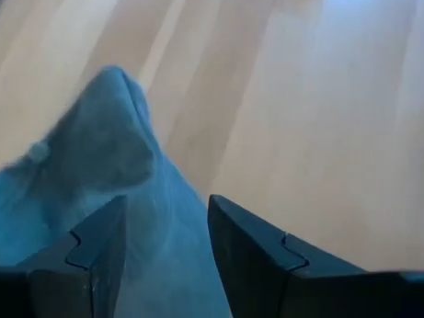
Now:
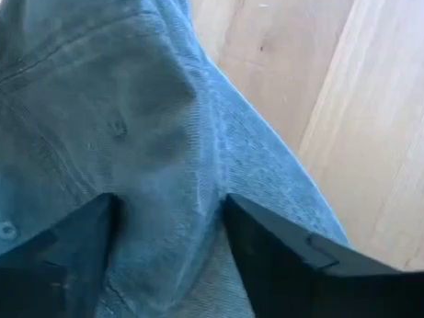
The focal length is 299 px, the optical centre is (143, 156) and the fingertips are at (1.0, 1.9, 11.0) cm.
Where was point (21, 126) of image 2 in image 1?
[60, 174]
